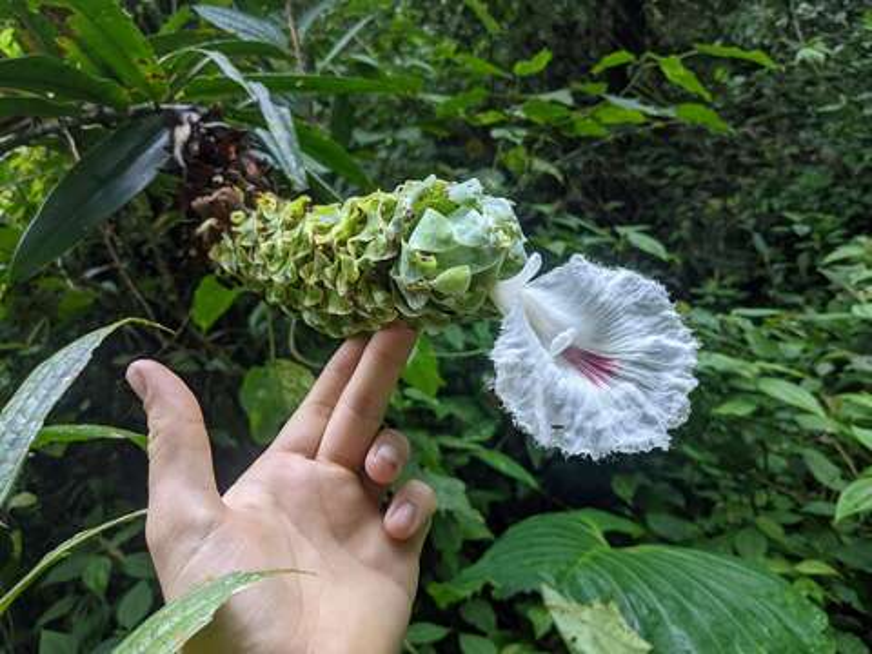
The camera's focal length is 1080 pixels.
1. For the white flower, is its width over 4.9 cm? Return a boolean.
true
